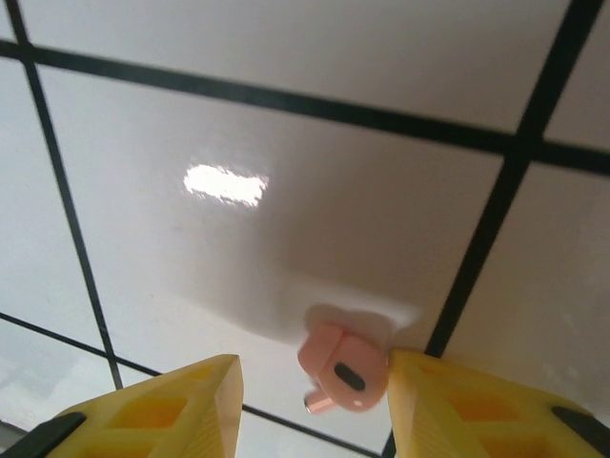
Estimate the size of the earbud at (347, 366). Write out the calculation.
Real size ≈ 2.1 cm
Edge pixels: (303, 368), (387, 366)
Size in the image = √((387 − 303)² + (368 − 366)²) = 84 px
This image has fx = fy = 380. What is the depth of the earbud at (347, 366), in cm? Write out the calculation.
Depth = focal length × real size ÷ size in the image = 380 × 2.1 ÷ 84 = 9.5 cm
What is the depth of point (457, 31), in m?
0.055
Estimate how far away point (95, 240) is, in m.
0.105
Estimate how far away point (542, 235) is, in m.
0.066
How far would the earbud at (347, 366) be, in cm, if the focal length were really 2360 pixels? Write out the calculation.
Depth = focal length × real size ÷ size in the image = 2360 × 2.1 ÷ 84 = 59.0 cm
